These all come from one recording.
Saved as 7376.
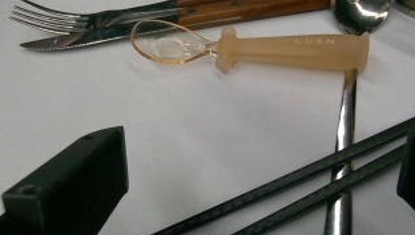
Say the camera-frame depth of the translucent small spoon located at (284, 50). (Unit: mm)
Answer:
About 148 mm.
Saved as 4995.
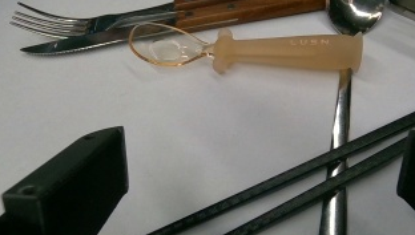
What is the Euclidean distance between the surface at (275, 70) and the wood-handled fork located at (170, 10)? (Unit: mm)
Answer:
About 87 mm.
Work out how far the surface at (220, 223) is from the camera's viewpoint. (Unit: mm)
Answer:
About 117 mm.
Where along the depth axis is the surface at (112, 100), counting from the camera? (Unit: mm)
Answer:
About 167 mm.
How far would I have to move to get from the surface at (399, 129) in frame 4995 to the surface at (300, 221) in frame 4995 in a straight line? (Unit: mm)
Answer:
About 64 mm.
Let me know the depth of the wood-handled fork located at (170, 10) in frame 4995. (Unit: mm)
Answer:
About 197 mm.
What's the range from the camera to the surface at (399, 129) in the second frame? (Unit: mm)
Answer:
About 125 mm.
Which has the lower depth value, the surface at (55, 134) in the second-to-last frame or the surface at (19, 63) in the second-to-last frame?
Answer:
The surface at (55, 134) in the second-to-last frame.
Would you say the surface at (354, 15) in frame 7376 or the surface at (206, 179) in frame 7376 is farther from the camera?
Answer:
The surface at (354, 15) in frame 7376.
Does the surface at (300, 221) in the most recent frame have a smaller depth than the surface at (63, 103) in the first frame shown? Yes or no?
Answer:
Yes.
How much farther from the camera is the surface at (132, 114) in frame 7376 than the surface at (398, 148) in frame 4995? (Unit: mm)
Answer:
35 mm.
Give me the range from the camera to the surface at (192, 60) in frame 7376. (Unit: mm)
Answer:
About 168 mm.
